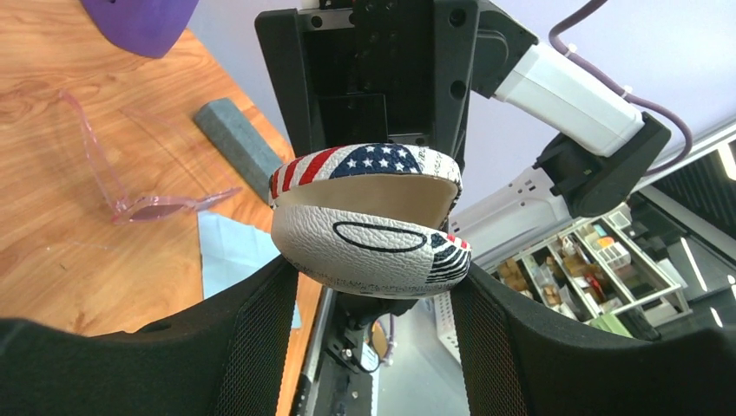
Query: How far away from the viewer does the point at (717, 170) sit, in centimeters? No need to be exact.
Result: 360 centimeters
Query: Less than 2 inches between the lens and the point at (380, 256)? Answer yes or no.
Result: No
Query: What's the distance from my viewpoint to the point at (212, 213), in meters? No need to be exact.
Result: 0.44 meters
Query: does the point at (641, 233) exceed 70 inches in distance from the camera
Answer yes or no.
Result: Yes
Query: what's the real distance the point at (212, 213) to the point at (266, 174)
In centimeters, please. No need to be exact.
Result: 11 centimeters
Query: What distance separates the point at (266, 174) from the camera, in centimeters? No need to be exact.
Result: 53 centimeters
